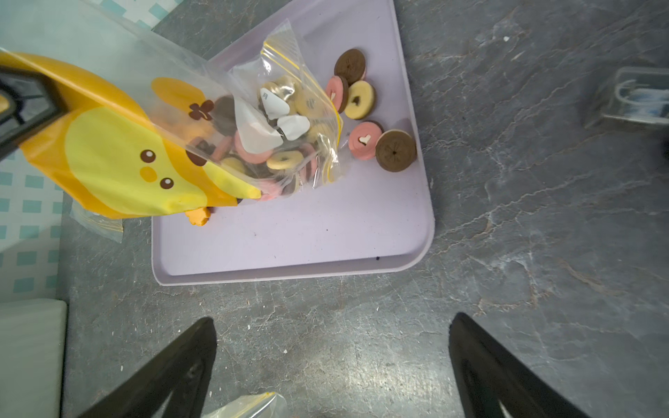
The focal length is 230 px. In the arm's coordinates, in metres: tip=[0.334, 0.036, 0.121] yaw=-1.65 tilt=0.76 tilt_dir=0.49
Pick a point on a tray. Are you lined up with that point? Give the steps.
Tray: at (359, 225)
Going straight down, the gripper lands at: (393, 287)
Gap right in the image ~ -0.028 m
Gap up in the image ~ 0.049 m
Image right, in the arm's axes = (cos(yaw), sin(yaw)) = (cos(-1.65), sin(-1.65)) = (-0.079, -0.997)
Image up, in the arm's axes = (-sin(yaw), cos(yaw)) = (0.997, -0.079)
Move = gap right * image right + gap up * image up = -0.028 * (-0.079, -0.997) + 0.049 * (0.997, -0.079) = (0.051, 0.024) m
New position = tip + move = (0.334, 0.036) + (0.051, 0.024) = (0.385, 0.060) m
Length of the move = sqrt(0.051**2 + 0.024**2) = 0.056 m
Lined up (within 0.02 m)? 0.056 >= 0.02, so no
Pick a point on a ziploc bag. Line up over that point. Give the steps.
Ziploc bag: at (124, 153)
Going straight down, the gripper lands at: (393, 287)
Gap right in the image ~ -0.133 m
Gap up in the image ~ 0.086 m
Image right, in the arm's axes = (cos(yaw), sin(yaw)) = (cos(-1.65), sin(-1.65)) = (-0.079, -0.997)
Image up, in the arm's axes = (-sin(yaw), cos(yaw)) = (0.997, -0.079)
Move = gap right * image right + gap up * image up = -0.133 * (-0.079, -0.997) + 0.086 * (0.997, -0.079) = (0.096, 0.126) m
New position = tip + move = (0.334, 0.036) + (0.096, 0.126) = (0.430, 0.162) m
Length of the move = sqrt(0.096**2 + 0.126**2) = 0.158 m
Lined up already (within 0.02 m)? 0.158 >= 0.02, so no
